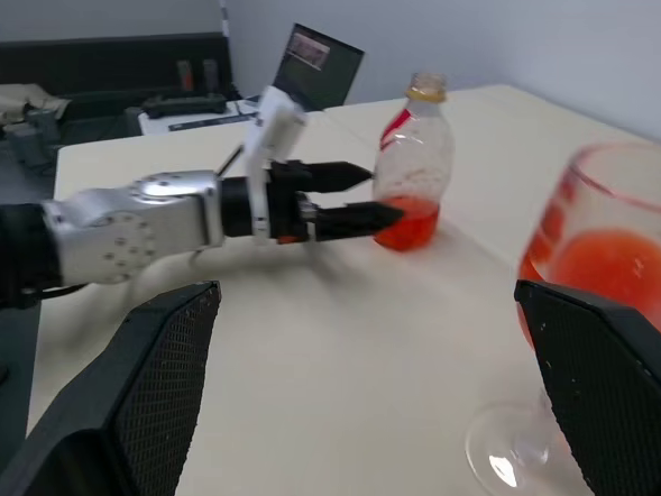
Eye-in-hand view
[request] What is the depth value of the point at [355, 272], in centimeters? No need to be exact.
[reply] 38
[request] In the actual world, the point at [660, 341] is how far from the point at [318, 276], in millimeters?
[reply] 313
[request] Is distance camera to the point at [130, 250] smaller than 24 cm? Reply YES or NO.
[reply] NO
